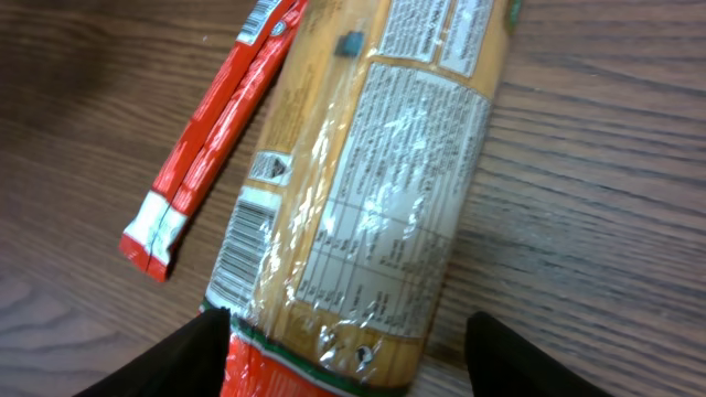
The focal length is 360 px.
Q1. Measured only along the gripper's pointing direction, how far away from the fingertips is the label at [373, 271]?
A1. Estimated 0.6 in.

